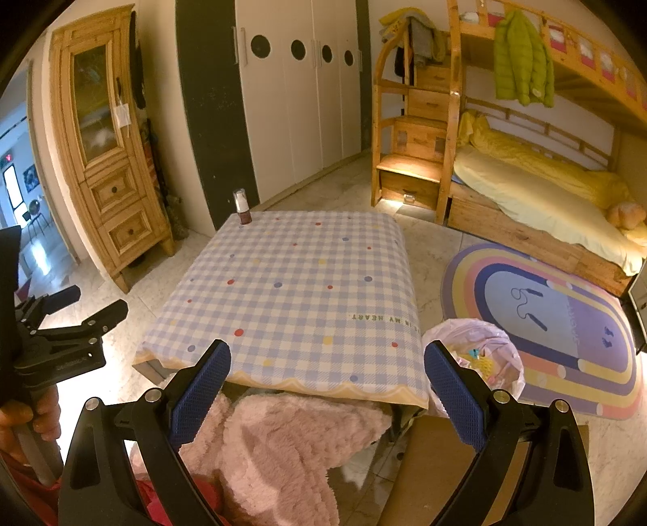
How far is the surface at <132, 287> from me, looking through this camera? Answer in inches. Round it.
44 inches, roughly.
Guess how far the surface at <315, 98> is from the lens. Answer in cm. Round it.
The depth is 158 centimetres.
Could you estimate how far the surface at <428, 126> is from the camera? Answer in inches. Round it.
53 inches or so.
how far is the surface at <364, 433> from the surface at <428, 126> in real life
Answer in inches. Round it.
Estimated: 68 inches.
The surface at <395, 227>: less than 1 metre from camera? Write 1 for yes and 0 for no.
1
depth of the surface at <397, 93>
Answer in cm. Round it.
It's about 137 centimetres away.
